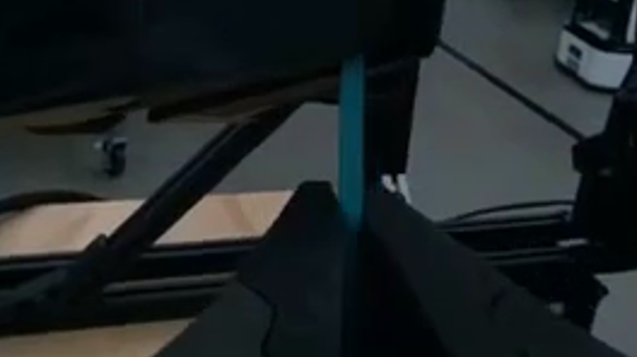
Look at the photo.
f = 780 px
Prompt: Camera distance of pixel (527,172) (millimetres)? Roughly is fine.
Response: Depth: 2959 millimeters.

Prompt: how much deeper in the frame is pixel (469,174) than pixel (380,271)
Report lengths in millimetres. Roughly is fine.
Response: Pixel (469,174) is 2798 millimeters farther back.

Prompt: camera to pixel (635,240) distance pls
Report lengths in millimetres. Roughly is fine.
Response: Estimated at 697 millimeters.

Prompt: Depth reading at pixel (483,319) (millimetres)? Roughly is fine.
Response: I'd estimate 70 millimeters.

